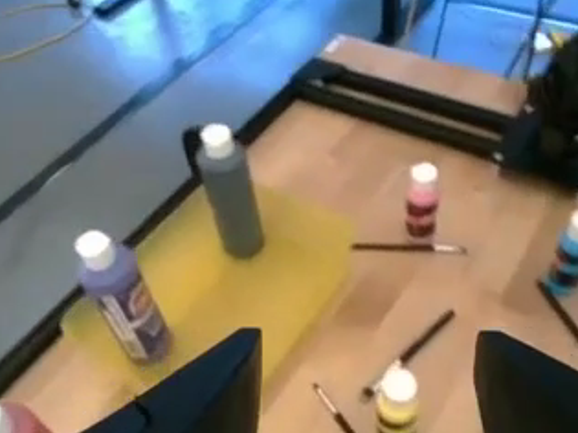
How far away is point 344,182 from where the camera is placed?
2.474ft

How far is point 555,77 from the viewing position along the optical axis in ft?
2.066

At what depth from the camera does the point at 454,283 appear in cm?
62.9

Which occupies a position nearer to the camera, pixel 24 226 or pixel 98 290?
pixel 98 290

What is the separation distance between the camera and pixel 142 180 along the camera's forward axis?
2.104 meters

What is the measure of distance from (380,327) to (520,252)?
0.184 m

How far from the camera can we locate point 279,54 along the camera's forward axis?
258.8 cm

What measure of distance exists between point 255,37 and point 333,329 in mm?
2292

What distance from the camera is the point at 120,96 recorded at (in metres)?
2.481

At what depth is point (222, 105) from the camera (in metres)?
2.369

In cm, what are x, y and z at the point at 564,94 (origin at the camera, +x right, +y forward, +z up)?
(29.1, 62.2, 12.8)

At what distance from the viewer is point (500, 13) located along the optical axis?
8.630 feet

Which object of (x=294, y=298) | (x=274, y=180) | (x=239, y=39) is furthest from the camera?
(x=239, y=39)

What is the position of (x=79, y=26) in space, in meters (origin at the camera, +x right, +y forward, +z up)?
(-0.991, 2.911, 0.898)

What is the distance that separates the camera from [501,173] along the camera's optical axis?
0.735 meters

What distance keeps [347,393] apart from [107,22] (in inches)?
108.70

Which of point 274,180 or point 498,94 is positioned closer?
point 274,180

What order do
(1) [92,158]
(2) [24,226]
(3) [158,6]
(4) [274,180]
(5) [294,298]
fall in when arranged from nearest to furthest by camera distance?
(5) [294,298] < (4) [274,180] < (2) [24,226] < (1) [92,158] < (3) [158,6]

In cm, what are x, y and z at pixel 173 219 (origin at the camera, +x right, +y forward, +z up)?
(-14.0, 73.1, -0.4)

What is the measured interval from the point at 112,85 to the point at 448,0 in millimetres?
1536

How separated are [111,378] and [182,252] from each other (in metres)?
0.169

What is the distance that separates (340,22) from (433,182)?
227.3cm

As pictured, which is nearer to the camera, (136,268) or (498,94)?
(136,268)
